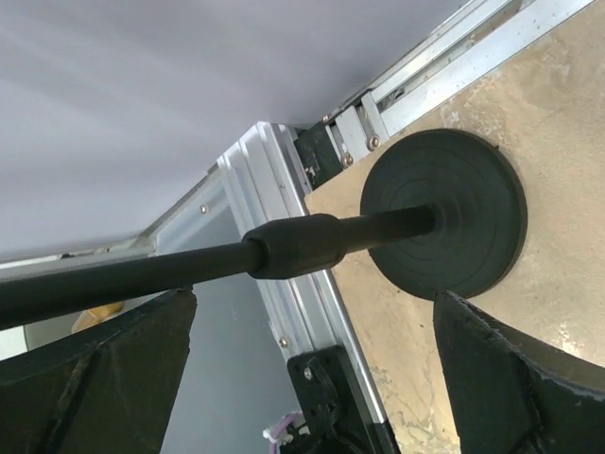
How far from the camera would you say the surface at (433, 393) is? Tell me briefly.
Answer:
The distance between the lens and the surface at (433, 393) is 27.7cm.
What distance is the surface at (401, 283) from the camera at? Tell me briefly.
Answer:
The camera sees the surface at (401, 283) at a depth of 26.9cm.
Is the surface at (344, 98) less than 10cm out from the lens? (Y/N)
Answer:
N
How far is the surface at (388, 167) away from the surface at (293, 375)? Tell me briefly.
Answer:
The vector from the surface at (388, 167) to the surface at (293, 375) has a length of 21.1cm.
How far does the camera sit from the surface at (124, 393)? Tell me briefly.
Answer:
The distance from the camera to the surface at (124, 393) is 10.1cm.
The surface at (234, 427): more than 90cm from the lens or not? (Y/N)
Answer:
N
